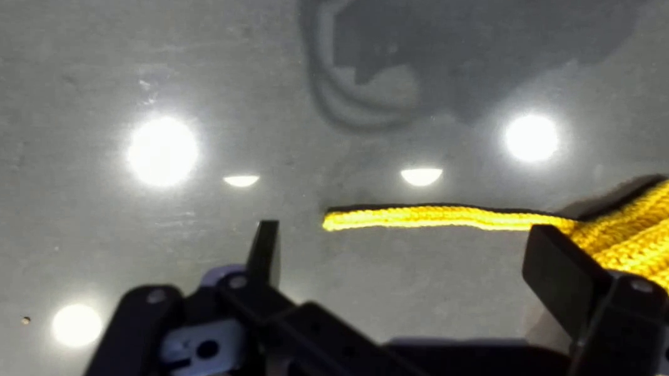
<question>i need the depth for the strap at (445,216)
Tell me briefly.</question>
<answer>334 millimetres.</answer>
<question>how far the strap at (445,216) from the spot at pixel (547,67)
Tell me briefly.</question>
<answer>The distance is about 120 millimetres.</answer>
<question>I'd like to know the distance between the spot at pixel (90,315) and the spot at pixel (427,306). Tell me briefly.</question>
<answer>Roughly 255 millimetres.</answer>
